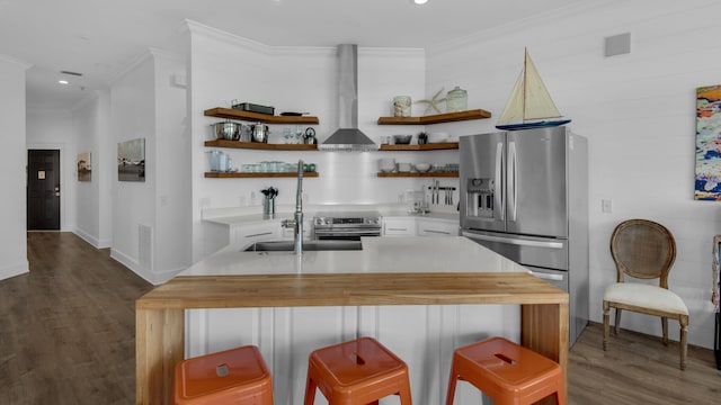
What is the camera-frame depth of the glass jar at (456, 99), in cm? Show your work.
Opposite edges: (456, 86), (456, 112)
Real size across the line of sight: about 29.6 cm
Apparent size = 112 - 86 = 26 px
Focal length: about 380 px
Depth = focal length * real size / apparent size = 380 * 29.6 / 26 = 432.6 cm
